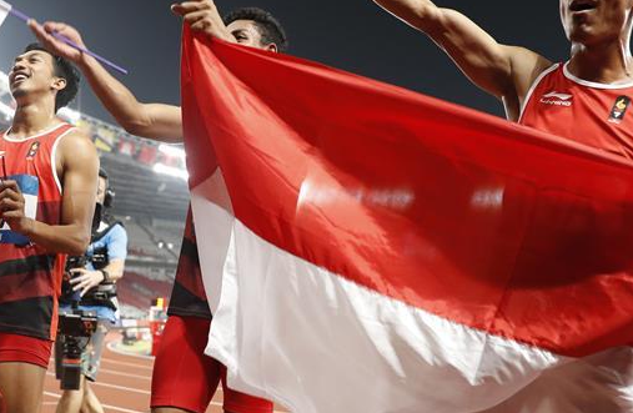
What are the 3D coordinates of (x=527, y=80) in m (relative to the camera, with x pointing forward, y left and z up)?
(2.50, -0.71, 0.43)

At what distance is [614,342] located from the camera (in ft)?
6.41

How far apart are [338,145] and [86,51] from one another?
1191 millimetres

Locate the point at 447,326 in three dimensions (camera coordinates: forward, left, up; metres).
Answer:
(1.99, -0.35, -0.33)

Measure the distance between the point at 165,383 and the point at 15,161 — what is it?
117 cm

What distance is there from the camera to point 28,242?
114 inches

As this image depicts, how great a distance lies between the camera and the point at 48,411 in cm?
843

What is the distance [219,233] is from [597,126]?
1.25 metres

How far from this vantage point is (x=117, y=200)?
141 ft

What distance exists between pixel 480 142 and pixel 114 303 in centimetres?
441

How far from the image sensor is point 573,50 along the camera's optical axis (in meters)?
2.42

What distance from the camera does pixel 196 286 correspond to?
9.11 ft

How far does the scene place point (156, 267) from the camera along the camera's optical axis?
4385 centimetres

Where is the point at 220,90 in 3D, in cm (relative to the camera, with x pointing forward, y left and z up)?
(240, 33, 39)

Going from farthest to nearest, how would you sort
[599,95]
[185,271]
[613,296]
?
[185,271] > [599,95] > [613,296]

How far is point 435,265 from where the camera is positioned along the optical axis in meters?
2.05

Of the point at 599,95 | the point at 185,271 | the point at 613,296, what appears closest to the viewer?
the point at 613,296

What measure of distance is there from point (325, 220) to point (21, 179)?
1533 mm

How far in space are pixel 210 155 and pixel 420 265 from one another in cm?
89

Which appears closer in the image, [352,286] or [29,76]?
[352,286]

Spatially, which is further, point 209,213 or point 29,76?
point 29,76

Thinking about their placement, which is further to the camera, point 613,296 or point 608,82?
point 608,82

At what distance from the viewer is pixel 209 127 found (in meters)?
2.39
